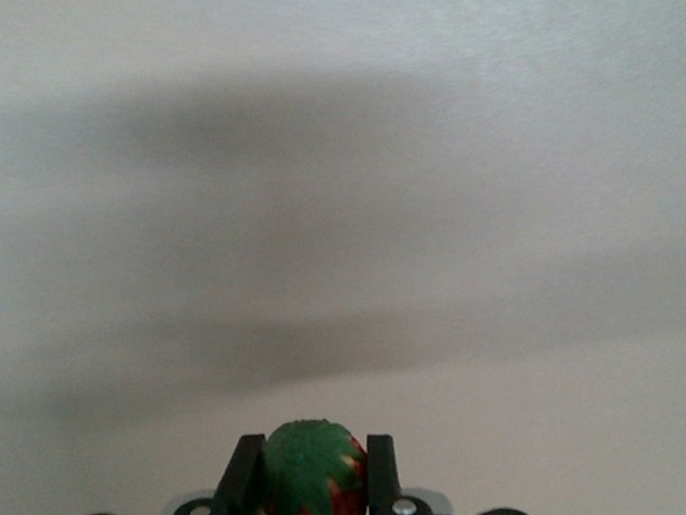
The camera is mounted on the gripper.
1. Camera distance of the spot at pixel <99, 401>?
26.1 cm
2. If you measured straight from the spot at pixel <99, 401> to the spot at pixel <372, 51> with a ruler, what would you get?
20.1 cm
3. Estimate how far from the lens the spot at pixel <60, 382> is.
25.8 cm
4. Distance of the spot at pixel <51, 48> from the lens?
21.0 cm
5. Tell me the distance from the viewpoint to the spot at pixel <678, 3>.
19.8 cm
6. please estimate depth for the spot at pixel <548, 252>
23.1 cm
